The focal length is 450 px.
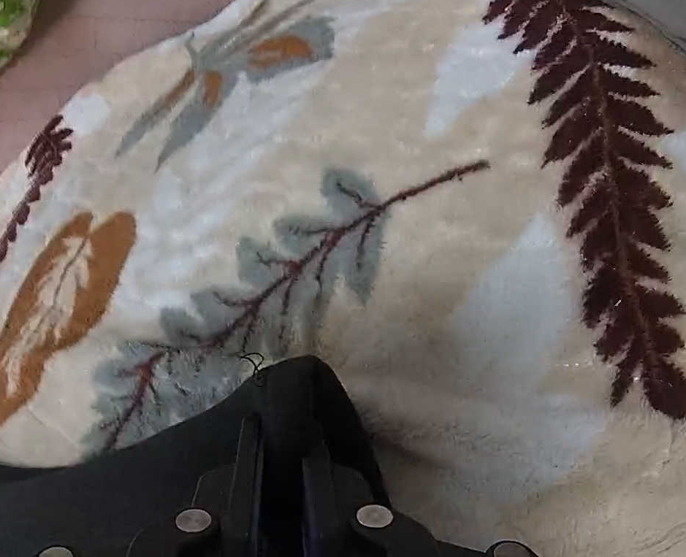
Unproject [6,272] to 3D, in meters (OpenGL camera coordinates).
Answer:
(-0.251, 0.010, -0.270)

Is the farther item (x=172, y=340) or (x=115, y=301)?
(x=115, y=301)

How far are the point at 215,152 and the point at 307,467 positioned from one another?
16.9 cm

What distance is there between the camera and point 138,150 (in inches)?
9.98

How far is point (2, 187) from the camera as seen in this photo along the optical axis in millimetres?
347

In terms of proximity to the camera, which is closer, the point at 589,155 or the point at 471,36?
the point at 589,155

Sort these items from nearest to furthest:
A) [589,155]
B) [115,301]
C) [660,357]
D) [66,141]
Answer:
[660,357] < [589,155] < [115,301] < [66,141]

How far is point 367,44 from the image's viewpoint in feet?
0.66

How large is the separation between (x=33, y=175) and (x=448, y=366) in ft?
1.28

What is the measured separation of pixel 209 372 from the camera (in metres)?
0.15

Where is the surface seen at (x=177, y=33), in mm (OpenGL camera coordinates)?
(-131, 211, -321)

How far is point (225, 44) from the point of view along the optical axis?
27.1 cm

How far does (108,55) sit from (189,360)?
0.31 metres

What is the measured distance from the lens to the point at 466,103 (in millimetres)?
162

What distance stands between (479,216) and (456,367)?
0.05 m

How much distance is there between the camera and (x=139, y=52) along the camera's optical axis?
1.055 feet

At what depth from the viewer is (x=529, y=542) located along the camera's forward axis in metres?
0.09

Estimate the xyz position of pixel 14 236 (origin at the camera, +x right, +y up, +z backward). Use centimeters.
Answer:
(-26.1, 4.0, -29.1)

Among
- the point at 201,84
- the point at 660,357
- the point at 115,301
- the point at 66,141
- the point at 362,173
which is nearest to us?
the point at 660,357

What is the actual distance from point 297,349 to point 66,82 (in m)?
0.35

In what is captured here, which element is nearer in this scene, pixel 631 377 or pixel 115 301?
pixel 631 377

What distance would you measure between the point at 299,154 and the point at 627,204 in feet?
0.42

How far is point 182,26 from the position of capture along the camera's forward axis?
31.7 centimetres
